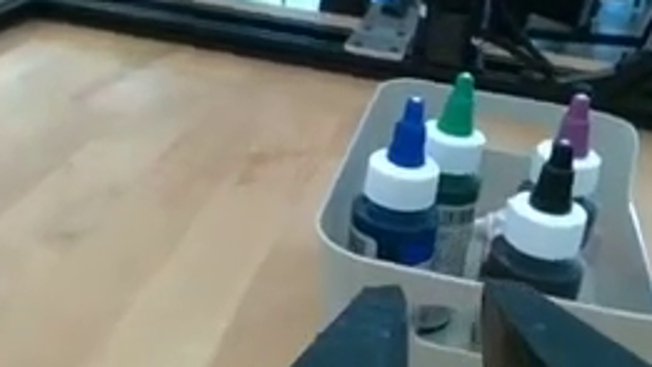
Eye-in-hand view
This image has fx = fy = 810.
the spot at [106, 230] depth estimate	42.5cm.
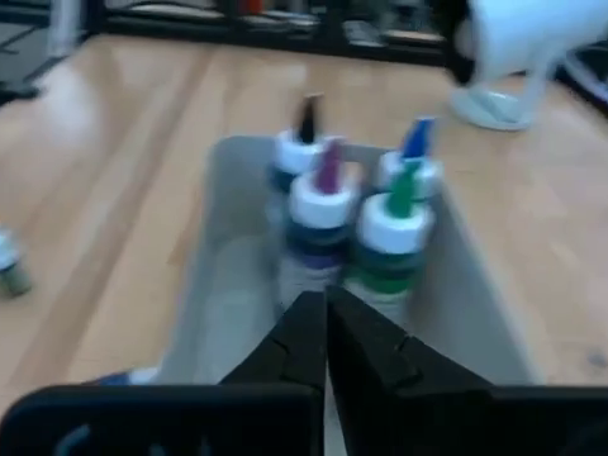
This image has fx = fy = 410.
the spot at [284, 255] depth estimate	23.7cm.
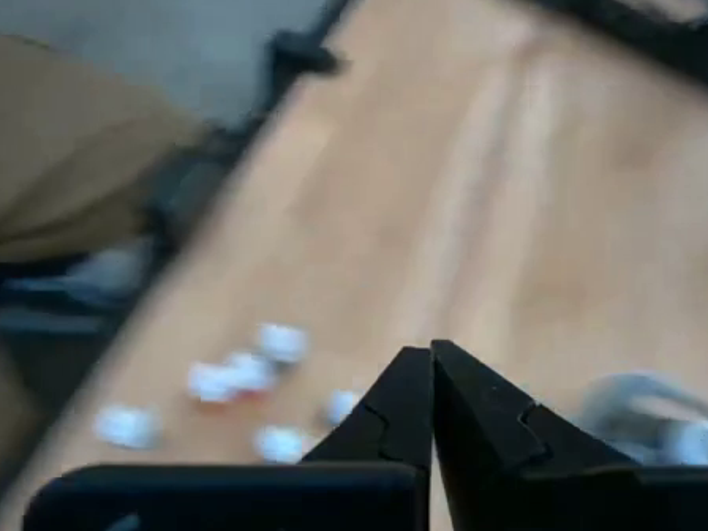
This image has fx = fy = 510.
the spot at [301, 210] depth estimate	35.9cm.
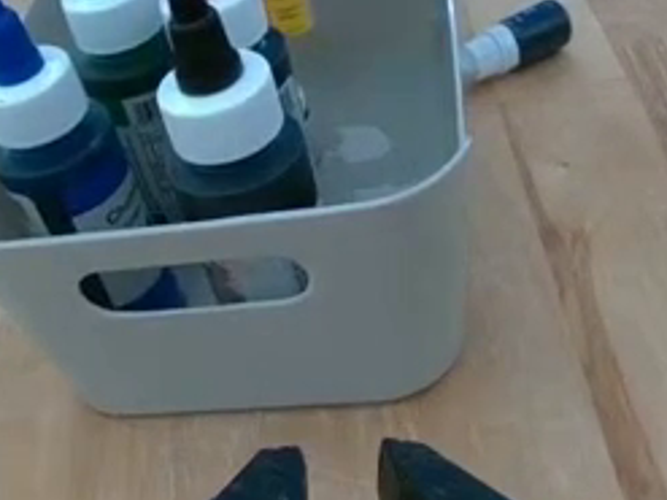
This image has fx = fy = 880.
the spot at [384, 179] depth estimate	31.5cm.
